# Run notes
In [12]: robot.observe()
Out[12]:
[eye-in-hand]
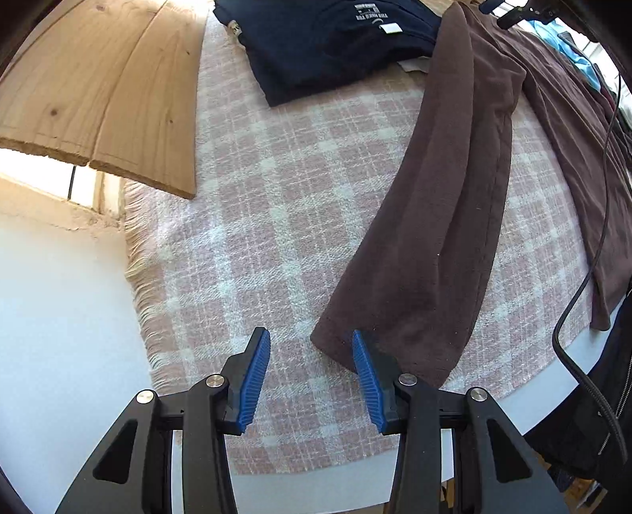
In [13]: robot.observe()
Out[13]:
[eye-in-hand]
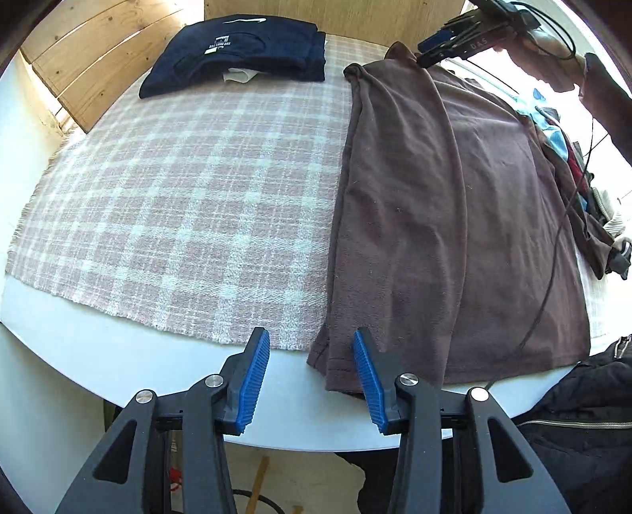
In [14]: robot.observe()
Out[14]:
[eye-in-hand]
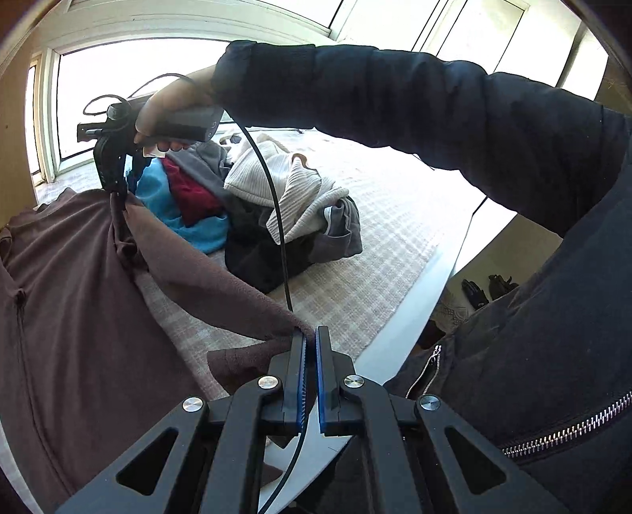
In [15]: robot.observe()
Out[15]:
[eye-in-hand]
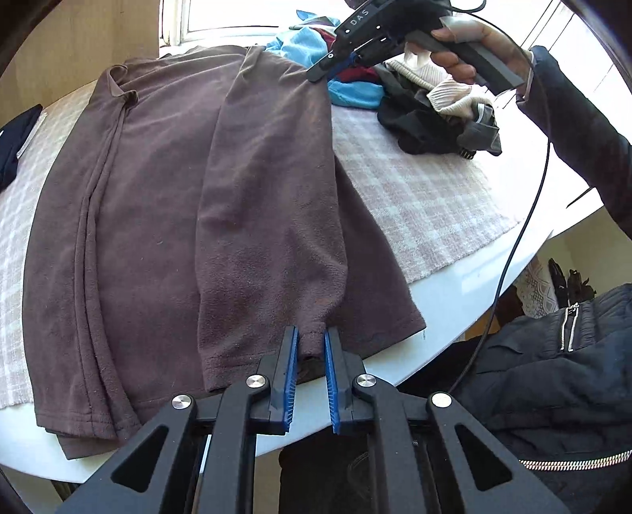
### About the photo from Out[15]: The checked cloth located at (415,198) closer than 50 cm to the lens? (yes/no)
Yes

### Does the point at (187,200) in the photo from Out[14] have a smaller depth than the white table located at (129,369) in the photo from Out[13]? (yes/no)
No

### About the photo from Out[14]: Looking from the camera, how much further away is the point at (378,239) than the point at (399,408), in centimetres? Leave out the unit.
38.9

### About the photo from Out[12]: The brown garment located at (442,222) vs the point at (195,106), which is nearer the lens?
brown garment located at (442,222)

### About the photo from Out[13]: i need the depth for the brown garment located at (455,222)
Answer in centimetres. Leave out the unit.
17.3

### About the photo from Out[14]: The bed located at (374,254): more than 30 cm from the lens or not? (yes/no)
Yes

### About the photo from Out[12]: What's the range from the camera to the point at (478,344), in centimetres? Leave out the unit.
14.1

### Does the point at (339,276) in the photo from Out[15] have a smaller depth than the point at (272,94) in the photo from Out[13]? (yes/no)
Yes

